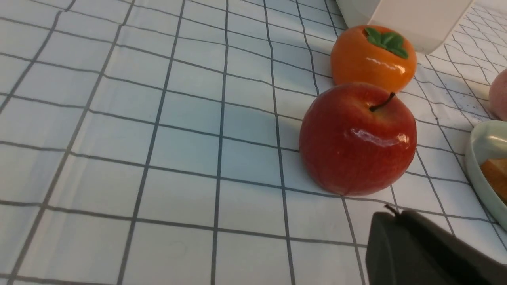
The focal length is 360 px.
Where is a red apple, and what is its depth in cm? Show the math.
Location: (358, 135)
Edge pixels: (299, 139), (416, 139)
Apparent size = 416 - 299 = 117 px
True size ≈ 7.5 cm
Distance from the camera = focal length · true size / apparent size = 360 · 7.5 / 117 = 23.1 cm
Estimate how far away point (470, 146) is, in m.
0.347
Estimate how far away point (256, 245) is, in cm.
21.8
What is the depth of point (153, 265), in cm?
19.0
